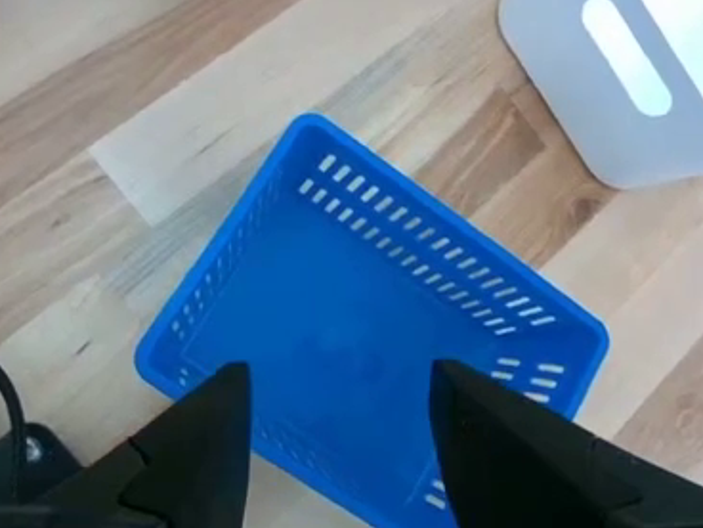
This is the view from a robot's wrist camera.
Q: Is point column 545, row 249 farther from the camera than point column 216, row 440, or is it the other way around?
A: Point column 545, row 249
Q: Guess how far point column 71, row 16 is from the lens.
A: 0.258 m
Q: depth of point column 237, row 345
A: 0.262 m
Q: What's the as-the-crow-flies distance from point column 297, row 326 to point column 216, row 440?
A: 0.198 m
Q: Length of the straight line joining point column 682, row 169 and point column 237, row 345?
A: 0.215 m
